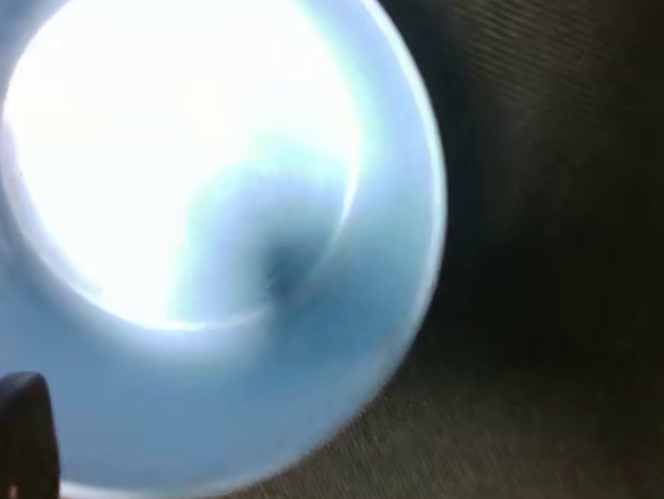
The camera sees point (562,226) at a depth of 209 mm.
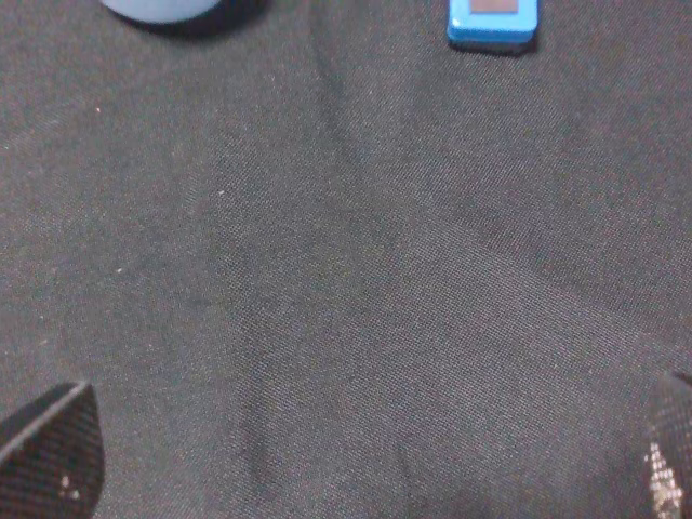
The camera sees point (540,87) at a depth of 428 mm.
